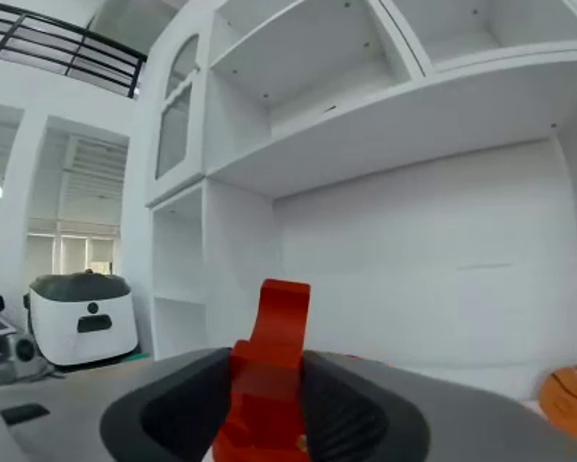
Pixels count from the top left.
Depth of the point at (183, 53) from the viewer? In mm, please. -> About 547 millimeters
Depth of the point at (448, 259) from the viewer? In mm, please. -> About 352 millimeters
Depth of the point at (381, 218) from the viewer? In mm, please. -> About 429 millimeters
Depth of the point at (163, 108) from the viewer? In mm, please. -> About 546 millimeters
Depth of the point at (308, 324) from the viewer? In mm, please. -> About 496 millimeters
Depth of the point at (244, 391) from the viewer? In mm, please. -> About 98 millimeters
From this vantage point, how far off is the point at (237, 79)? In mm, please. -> About 492 millimeters
